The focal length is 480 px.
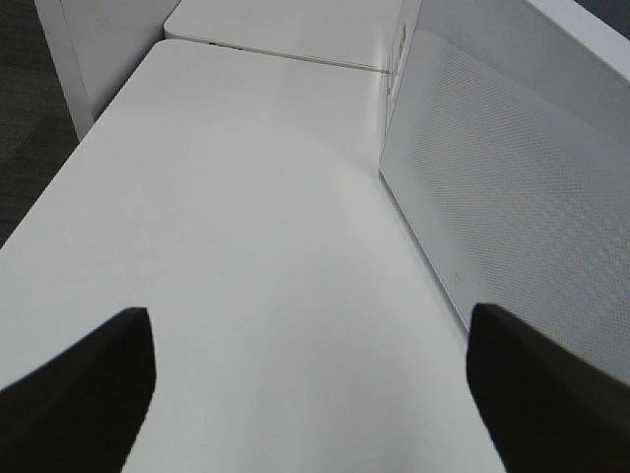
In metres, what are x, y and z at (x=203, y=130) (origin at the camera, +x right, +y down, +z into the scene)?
(-0.130, -0.100, 0.577)

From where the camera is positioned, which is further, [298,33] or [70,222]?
[298,33]

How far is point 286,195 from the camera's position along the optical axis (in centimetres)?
51.5

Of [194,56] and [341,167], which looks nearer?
[341,167]

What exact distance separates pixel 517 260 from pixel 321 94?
0.384 metres

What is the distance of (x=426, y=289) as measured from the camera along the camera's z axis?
0.448m

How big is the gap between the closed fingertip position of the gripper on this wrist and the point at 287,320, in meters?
0.301

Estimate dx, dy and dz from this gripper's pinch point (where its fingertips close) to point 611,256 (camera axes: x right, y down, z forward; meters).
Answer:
(0.158, -0.010, 0.139)

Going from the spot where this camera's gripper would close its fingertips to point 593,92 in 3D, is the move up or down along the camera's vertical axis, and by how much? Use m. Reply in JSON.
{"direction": "up", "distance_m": 0.096}

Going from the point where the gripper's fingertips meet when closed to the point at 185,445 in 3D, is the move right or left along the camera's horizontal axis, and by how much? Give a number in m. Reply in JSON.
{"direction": "left", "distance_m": 0.089}

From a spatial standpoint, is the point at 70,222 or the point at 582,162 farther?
the point at 70,222

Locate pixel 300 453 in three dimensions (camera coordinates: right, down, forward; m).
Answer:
(-0.009, 0.168, 0.345)

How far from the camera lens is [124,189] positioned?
19.80 inches

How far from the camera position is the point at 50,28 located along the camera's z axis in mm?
512

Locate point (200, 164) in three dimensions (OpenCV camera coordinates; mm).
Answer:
(-125, -56, 538)

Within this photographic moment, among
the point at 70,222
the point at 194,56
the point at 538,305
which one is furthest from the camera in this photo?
the point at 194,56

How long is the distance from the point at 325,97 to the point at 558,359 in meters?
0.580

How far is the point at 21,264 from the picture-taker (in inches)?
17.02

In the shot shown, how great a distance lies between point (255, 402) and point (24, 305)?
0.688 ft

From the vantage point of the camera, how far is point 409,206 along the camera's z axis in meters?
0.498

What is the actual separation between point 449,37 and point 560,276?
0.665 feet

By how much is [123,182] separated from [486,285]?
368 millimetres

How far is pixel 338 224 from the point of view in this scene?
1.619 ft

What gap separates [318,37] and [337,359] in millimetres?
520

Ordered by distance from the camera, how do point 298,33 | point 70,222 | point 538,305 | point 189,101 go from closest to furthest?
1. point 538,305
2. point 70,222
3. point 189,101
4. point 298,33

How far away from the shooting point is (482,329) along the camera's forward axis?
0.112 metres

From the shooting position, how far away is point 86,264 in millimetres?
438
